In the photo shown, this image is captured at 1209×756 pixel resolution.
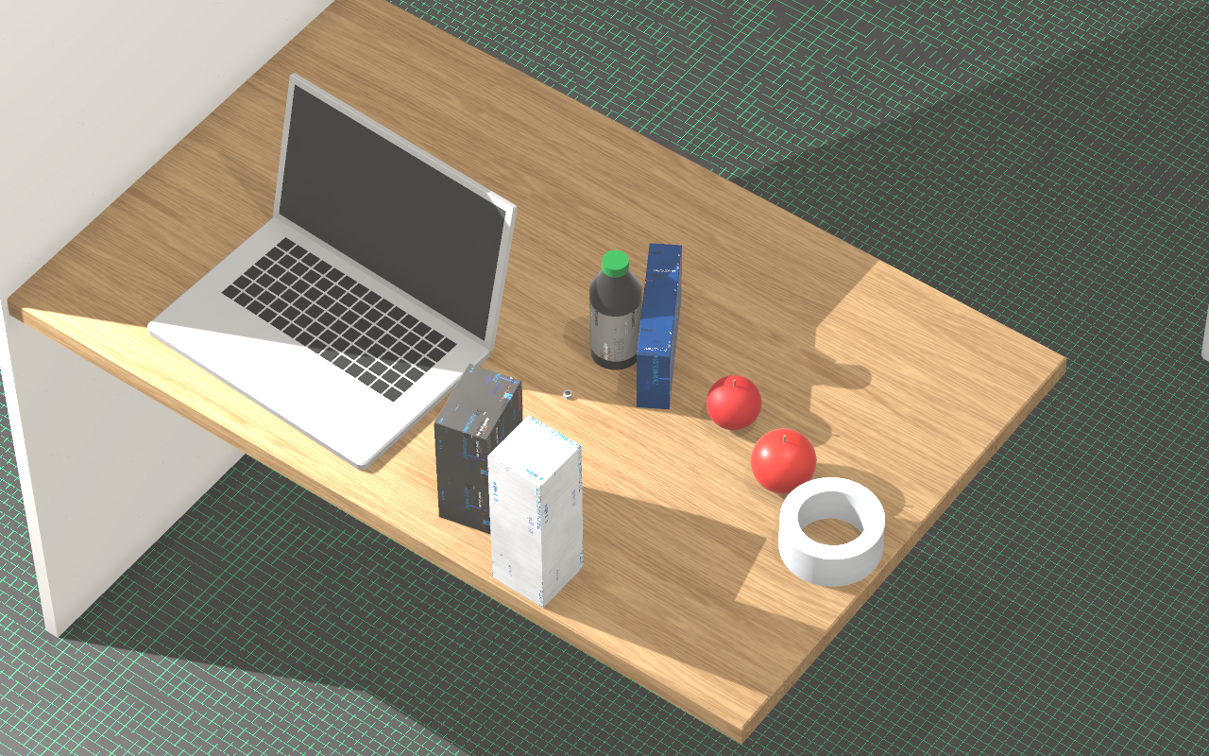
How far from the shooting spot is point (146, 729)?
5313mm

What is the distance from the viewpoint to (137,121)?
196.31 inches

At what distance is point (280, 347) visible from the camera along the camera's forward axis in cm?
486.0

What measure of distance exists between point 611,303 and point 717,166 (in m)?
1.197

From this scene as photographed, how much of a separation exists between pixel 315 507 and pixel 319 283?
68.2 cm

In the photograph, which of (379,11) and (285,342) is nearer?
(285,342)

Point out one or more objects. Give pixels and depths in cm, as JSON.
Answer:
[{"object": "box", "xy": [658, 326], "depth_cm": 477.1}]

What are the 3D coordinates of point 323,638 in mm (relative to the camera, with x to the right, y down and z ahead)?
(-357, 331, 5404)

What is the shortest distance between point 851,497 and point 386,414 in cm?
53.9

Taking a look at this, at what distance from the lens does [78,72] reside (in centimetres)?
483.0

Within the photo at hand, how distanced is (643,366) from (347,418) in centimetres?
34.1

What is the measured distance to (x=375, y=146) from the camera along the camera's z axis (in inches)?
190.03

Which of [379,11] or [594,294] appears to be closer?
[594,294]

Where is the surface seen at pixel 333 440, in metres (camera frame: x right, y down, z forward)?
(-0.304, 0.070, 4.769)

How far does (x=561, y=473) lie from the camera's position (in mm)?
4499

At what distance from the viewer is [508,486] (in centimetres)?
451.0

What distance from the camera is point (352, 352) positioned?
485.2cm

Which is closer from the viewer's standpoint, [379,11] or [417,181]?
[417,181]
